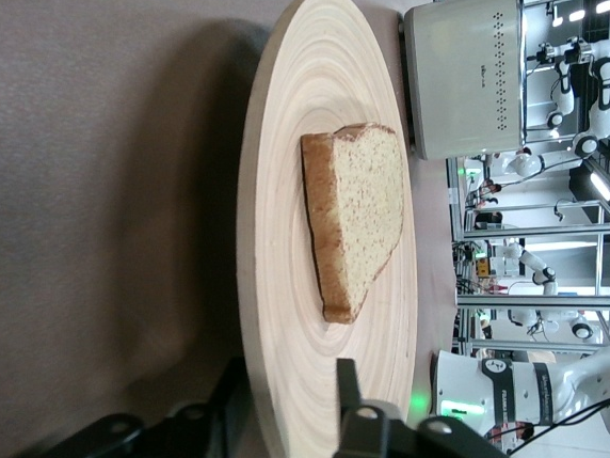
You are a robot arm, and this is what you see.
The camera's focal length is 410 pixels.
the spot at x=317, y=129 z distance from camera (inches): 10
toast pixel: x=362, y=209
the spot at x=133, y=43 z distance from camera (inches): 6
